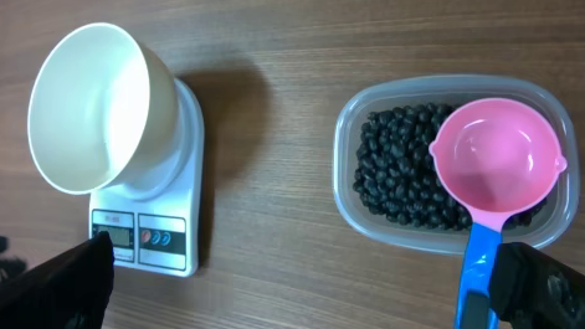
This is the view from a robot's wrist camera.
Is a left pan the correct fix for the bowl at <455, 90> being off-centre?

No.

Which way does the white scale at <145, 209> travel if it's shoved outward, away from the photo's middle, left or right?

Left.

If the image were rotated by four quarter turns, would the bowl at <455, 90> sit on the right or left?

Right.

